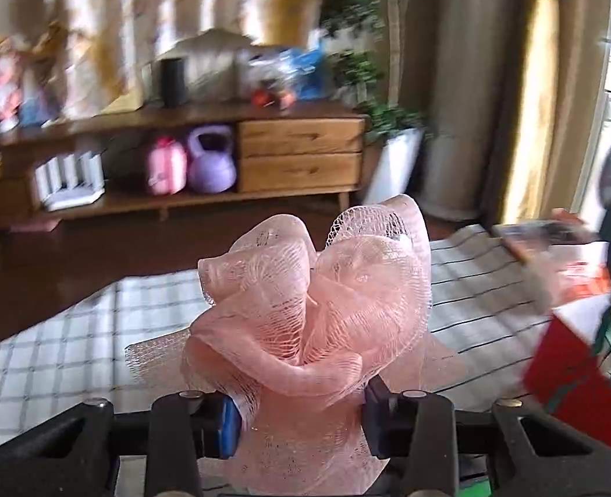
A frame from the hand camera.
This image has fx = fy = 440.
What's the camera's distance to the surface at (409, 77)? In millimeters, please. 1907 millimeters
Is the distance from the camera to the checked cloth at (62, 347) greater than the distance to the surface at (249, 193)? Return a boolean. false
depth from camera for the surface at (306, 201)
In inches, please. 81.0 inches
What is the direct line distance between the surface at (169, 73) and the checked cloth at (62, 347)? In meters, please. 1.500 meters
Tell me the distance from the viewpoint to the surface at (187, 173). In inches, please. 68.0 inches
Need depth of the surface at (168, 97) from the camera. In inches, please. 67.8 inches
